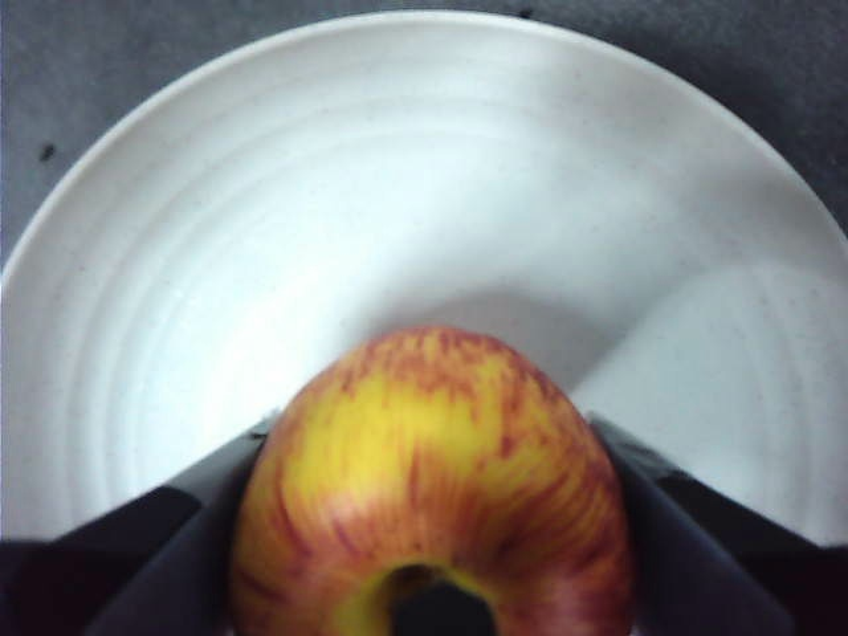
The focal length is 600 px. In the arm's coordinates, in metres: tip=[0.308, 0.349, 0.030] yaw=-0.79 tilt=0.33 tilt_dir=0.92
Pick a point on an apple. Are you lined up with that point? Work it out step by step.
Apple: at (431, 531)
Going straight down, the gripper lands at: (434, 431)
Offset right in the picture ≈ 0.001 m
Offset up in the picture ≈ 0.000 m
Picture right, in the arm's axes = (cos(yaw), sin(yaw)) = (cos(-0.79), sin(-0.79)) = (0.704, -0.710)
Picture up, in the arm's axes = (-sin(yaw), cos(yaw)) = (0.710, 0.704)
Move = offset right × picture right + offset up × picture up = 0.001 × (0.704, -0.710) + 0.000 × (0.710, 0.704) = (0.001, -0.001) m
New position = tip + move = (0.308, 0.349) + (0.001, -0.001) = (0.309, 0.348) m
Distance to move = √(0.001² + (-0.001)²) = 0.001 m
Lined up (within 0.02 m)? 0.001 < 0.02, so yes
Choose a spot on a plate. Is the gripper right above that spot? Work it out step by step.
Plate: at (266, 199)
Going straight down, the gripper lands at: (434, 431)
Offset right in the picture ≈ -0.038 m
Offset up in the picture ≈ 0.051 m
Picture right, in the arm's axes = (cos(yaw), sin(yaw)) = (cos(-0.79), sin(-0.79)) = (0.704, -0.710)
Picture up, in the arm's axes = (-sin(yaw), cos(yaw)) = (0.710, 0.704)
Move = offset right × picture right + offset up × picture up = -0.038 × (0.704, -0.710) + 0.051 × (0.710, 0.704) = (0.009, 0.063) m
New position = tip + move = (0.308, 0.349) + (0.009, 0.063) = (0.317, 0.412) m
Distance to move = √(0.009² + 0.063²) = 0.064 m
Lined up (within 0.02 m)? 0.064 ≥ 0.02, so no
